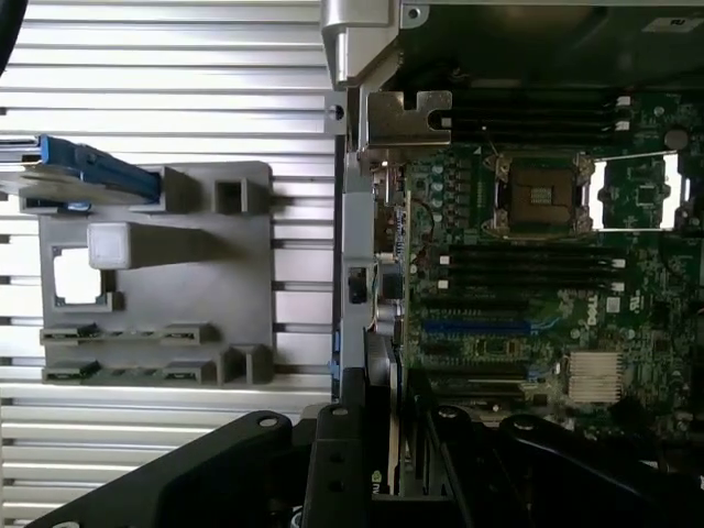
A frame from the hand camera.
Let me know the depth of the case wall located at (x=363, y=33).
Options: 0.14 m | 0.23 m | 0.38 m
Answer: 0.23 m
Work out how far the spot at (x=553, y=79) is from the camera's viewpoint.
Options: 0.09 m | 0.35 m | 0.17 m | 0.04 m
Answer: 0.35 m
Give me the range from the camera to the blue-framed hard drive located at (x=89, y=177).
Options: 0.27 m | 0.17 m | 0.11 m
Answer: 0.27 m
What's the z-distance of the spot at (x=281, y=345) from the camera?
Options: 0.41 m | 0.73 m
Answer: 0.41 m
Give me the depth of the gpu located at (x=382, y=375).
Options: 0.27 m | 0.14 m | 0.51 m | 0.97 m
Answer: 0.14 m
